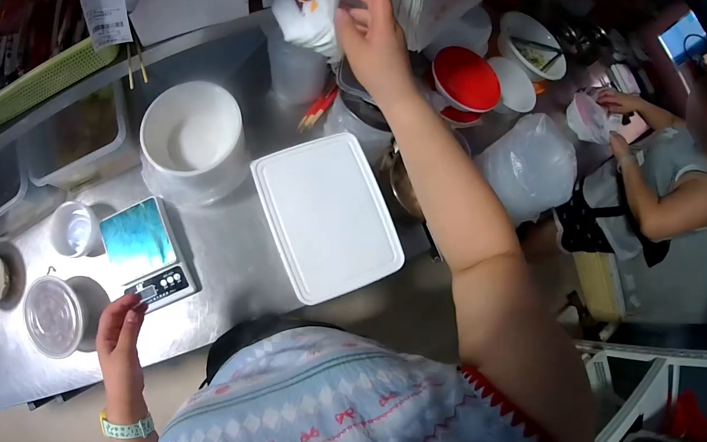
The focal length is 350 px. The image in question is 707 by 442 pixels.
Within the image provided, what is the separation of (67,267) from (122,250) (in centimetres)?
15.8

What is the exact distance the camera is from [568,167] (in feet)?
1.897

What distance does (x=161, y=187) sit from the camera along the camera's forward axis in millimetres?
576

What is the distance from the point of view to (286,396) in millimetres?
277

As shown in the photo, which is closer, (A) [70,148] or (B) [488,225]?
(B) [488,225]

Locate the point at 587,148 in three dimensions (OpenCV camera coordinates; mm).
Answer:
(813, -246, 960)

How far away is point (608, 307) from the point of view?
1.559 metres

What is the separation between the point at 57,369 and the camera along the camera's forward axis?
49.4cm

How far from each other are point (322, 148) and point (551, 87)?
35.07 inches

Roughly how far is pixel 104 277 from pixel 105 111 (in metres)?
0.378

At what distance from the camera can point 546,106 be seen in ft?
3.112

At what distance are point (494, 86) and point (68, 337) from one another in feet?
3.370

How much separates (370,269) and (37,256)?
73.4cm

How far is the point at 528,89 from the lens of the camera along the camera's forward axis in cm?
81.4

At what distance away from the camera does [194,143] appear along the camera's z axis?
554 millimetres

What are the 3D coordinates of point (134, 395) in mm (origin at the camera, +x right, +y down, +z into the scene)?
(-268, 222, 327)

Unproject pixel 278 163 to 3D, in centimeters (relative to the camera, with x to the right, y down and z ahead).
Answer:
(-12.4, -9.7, 56.4)

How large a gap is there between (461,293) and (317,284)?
254mm

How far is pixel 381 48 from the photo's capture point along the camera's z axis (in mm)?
318
